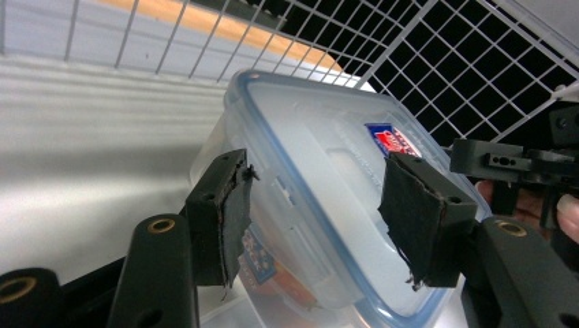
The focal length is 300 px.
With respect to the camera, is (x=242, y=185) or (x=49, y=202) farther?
(x=49, y=202)

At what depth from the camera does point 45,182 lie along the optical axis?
12.4cm

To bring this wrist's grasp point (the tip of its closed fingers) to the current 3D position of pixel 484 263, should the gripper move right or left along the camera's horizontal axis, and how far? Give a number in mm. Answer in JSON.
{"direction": "right", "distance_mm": 28}

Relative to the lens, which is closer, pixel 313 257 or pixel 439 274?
pixel 439 274

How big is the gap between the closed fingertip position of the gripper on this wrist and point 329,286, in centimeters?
3.7

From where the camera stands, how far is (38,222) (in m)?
0.114

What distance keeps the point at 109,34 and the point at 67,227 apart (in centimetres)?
15.8

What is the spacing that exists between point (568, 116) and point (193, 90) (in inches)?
12.12

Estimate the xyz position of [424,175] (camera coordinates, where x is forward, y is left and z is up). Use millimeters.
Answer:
(81, -37, -3)

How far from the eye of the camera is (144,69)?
20.9 cm

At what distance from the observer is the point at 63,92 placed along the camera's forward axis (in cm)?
15.8

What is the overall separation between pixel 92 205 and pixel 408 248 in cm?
12.9

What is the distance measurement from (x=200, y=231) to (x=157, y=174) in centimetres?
10.2

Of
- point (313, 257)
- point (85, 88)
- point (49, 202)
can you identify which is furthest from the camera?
point (85, 88)

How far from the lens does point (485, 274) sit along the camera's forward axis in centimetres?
5.9

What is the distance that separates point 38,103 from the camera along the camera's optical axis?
0.146 meters

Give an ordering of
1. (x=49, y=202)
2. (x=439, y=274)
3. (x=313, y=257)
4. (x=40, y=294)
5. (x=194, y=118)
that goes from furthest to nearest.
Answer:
(x=194, y=118) → (x=49, y=202) → (x=313, y=257) → (x=439, y=274) → (x=40, y=294)

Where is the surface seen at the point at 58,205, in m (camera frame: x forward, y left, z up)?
(0.121, 0.095, -0.018)

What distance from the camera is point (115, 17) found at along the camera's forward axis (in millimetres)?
233

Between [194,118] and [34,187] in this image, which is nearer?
[34,187]

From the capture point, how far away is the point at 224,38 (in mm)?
318

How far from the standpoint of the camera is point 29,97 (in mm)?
145

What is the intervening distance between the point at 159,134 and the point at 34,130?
0.058 m

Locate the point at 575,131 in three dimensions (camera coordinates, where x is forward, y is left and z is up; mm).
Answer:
(239, -233, 26)

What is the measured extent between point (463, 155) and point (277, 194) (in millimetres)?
158

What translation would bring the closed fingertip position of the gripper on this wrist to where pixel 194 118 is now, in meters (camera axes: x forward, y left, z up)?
(0.093, 0.076, 0.038)

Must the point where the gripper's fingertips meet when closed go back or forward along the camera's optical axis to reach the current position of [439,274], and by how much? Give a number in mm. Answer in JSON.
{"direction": "back", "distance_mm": 40}
